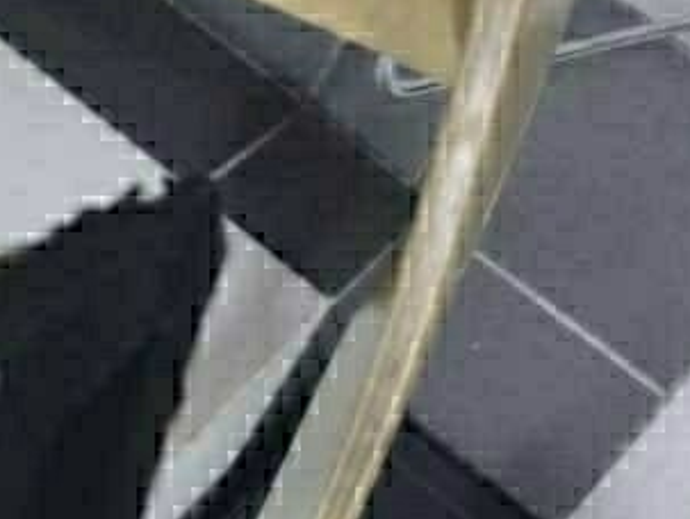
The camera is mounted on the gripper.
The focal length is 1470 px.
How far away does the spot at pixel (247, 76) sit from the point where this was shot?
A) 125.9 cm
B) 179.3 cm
A)
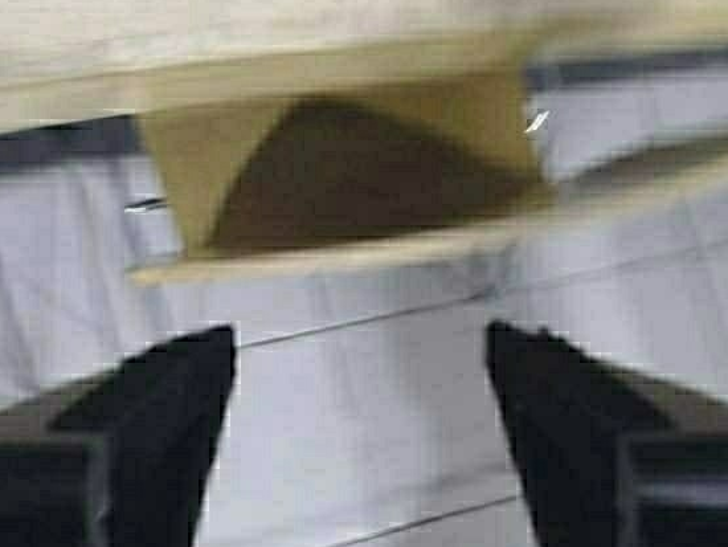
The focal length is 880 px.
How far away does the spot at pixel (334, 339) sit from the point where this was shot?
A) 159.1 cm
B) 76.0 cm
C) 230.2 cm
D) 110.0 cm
D)
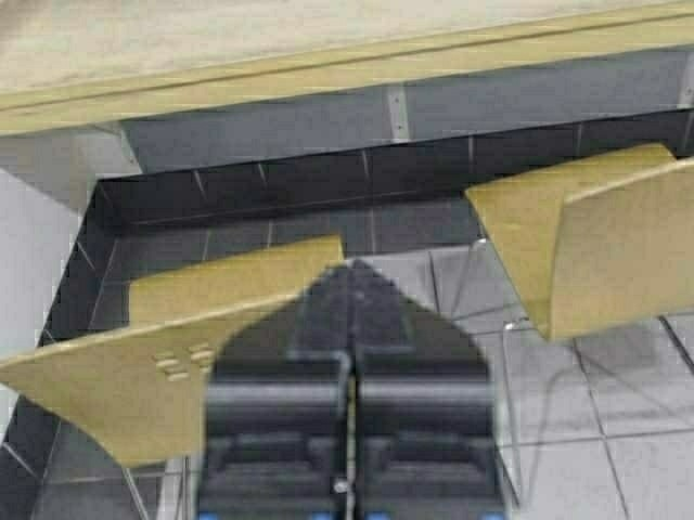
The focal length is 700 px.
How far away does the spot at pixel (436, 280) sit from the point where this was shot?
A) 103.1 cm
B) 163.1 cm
B)
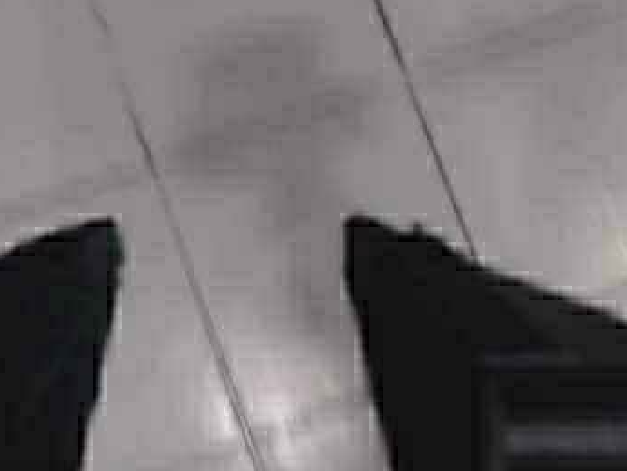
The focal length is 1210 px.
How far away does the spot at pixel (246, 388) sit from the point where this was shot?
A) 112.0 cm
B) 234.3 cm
A)
